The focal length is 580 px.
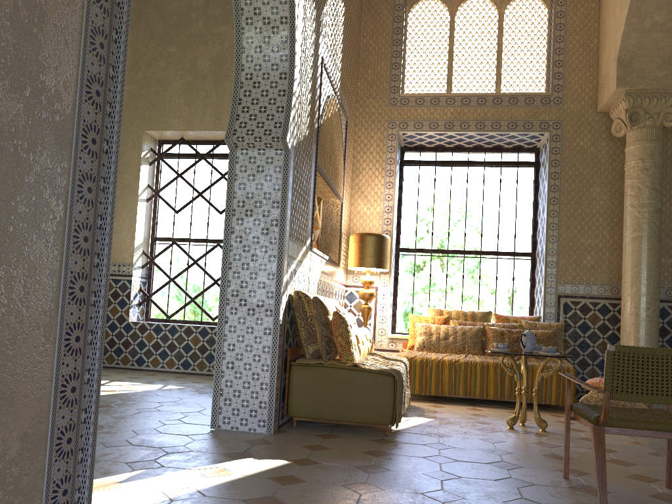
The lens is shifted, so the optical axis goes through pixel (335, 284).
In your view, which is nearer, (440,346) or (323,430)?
(323,430)

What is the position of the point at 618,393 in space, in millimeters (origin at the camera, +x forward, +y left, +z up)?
(4361, -2121, -818)

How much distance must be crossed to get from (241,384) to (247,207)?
1.94 metres

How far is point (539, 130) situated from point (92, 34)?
9.67m

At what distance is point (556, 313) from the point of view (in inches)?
417

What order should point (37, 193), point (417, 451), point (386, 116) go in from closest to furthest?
point (37, 193)
point (417, 451)
point (386, 116)

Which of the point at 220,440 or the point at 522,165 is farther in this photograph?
the point at 522,165

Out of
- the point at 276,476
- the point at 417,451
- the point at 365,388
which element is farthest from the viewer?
the point at 365,388

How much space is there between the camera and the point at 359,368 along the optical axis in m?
6.49

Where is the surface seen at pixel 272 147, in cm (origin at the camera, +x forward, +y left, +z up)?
(638, 70, 151)

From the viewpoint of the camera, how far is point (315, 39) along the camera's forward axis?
297 inches

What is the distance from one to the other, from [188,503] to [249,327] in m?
2.65

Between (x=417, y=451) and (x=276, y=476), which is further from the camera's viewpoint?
(x=417, y=451)

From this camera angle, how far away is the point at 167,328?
11784mm

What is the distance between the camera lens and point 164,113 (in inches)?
477

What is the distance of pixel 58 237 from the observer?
257 cm

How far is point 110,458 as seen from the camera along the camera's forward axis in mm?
4893

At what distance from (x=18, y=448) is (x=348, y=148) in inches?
354

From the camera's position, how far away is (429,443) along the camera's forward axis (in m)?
6.25

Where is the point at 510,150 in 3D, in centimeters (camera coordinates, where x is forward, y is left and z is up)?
(1186, -357, 273)

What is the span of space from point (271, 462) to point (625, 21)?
8.86 metres

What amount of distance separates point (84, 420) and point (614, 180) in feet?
33.9

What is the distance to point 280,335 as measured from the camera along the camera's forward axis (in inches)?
254
